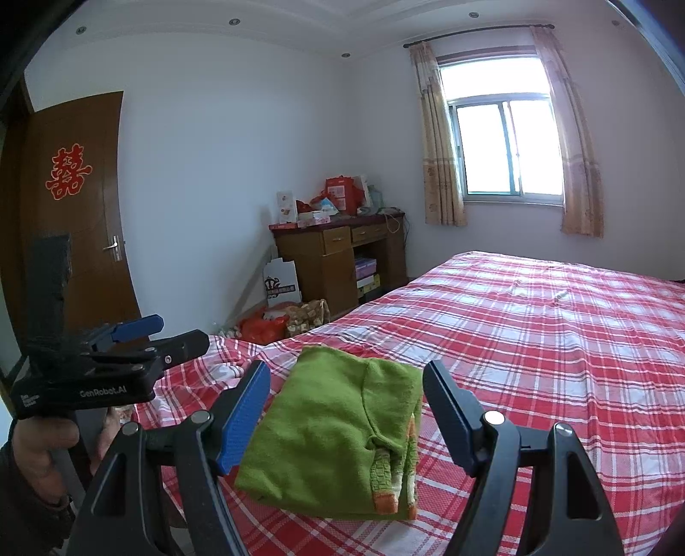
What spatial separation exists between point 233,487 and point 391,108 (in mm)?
2911

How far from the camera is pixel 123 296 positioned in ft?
3.987

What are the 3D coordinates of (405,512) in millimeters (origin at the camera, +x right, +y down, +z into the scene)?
(63, 227, 199)

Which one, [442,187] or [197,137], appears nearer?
[197,137]

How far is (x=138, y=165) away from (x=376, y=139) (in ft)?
7.237

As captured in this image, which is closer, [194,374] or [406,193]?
[194,374]

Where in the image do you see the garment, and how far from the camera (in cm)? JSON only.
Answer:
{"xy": [338, 432], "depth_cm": 27.9}

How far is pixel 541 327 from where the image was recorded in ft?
1.651

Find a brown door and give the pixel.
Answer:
(77,214)

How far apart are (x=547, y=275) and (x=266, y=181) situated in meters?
2.000

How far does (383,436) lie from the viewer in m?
0.269

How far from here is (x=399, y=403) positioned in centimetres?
31.3

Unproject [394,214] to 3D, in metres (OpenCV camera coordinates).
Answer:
(0.457, -0.737, 2.317)

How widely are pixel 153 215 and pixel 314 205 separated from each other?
53.29 inches

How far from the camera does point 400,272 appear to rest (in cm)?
251.2

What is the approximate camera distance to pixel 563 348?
40.4 centimetres

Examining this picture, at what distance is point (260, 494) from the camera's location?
216 millimetres

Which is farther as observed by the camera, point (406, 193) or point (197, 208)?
point (406, 193)

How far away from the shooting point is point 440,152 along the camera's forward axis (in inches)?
75.95

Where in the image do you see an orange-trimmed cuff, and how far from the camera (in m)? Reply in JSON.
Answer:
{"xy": [385, 497], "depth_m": 0.201}
